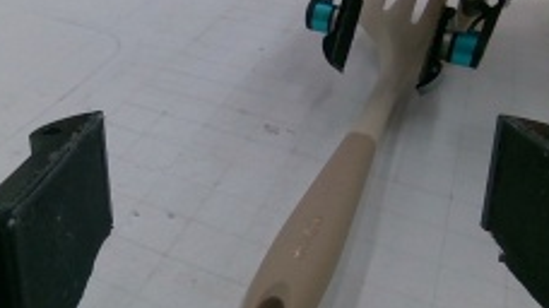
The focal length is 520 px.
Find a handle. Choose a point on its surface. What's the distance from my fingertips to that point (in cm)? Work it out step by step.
Where the fingertips would meet: pixel (293, 149), depth ≈ 11.2 cm
Handle: pixel (299, 261), depth ≈ 17.3 cm
Ahead = object depth - fingertip depth = 17.3 - 11.2 = 6.1 cm
Right of the fingertips ≈ 0.8 cm
Down from the fingertips ≈ 4.1 cm
Straight-line distance = √(ahead² + right² + down²) = √(6.1² + 0.8² + 4.1²) = 7.4 cm
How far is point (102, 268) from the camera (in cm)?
18.8
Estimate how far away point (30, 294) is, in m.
0.069
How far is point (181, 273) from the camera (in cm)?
18.7
